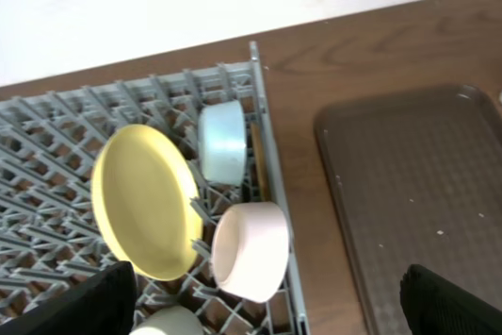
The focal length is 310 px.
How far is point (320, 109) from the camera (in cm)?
53.4
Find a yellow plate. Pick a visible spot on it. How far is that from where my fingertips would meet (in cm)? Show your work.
Where the fingertips would meet: at (266, 278), depth ≈ 9.5 cm
Yellow plate: at (149, 222), depth ≈ 36.7 cm
Ahead = object depth − fingertip depth = 36.7 − 9.5 = 27.2 cm
Right of the fingertips ≈ -14.4 cm
Down from the fingertips ≈ 2.8 cm
Straight-line distance = √(ahead² + right² + down²) = √(27.2² + (-14.4)² + 2.8²) = 30.9 cm
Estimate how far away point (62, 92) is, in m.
0.543
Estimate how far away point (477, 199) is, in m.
0.450
